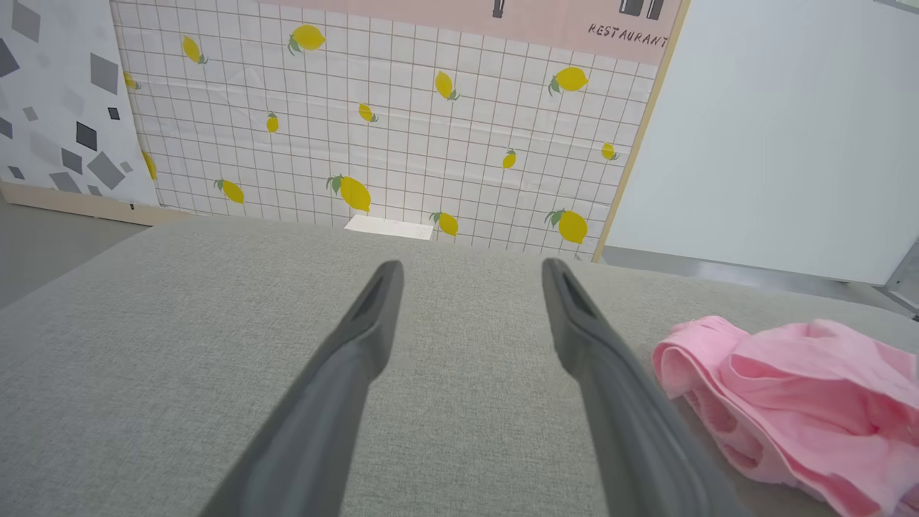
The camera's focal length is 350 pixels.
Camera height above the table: 20.2 cm.
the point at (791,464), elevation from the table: 3.4 cm.
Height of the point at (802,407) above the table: 5.3 cm.
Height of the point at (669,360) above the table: 4.0 cm.
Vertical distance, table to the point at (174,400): 0.0 cm.
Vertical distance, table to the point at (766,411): 4.5 cm.
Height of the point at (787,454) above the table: 3.7 cm.
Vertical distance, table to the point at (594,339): 15.1 cm.
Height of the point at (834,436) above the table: 4.4 cm.
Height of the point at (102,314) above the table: 0.0 cm.
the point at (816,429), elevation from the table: 4.4 cm.
